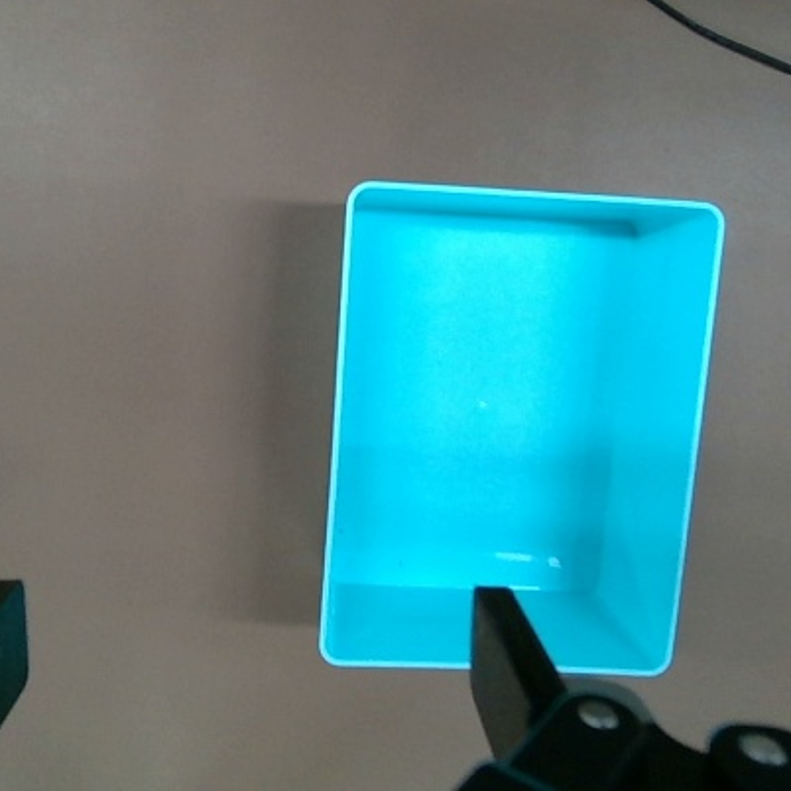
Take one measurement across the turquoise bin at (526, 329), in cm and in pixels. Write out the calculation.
Real size: about 25.1 cm
Edge pixels: (335, 421), (696, 444)
Size in the image = sqrt((696 - 335)^2 + (444 - 421)^2) = 362 px
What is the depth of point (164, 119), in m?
0.562
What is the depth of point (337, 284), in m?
0.580
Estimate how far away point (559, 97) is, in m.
0.569
